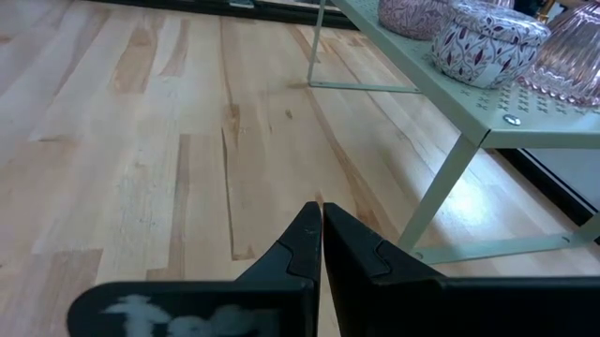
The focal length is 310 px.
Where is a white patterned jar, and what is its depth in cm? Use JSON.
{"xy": [488, 41], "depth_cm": 17.2}
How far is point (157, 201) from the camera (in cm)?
25.0
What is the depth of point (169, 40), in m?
0.486
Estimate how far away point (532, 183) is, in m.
0.371
